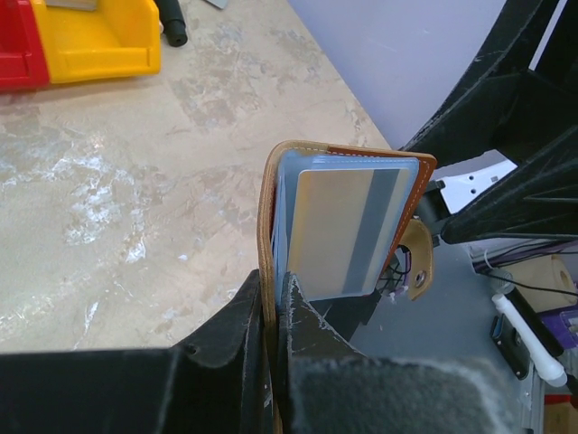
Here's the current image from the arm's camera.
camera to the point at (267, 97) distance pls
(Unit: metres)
About 0.558 metres.
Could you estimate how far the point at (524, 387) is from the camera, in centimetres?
About 70.1 centimetres.
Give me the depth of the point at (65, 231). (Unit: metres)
About 0.316 metres.
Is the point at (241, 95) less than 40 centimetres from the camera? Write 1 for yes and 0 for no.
0
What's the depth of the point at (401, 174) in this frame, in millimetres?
About 165 millimetres.
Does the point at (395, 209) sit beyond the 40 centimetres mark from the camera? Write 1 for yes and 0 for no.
0
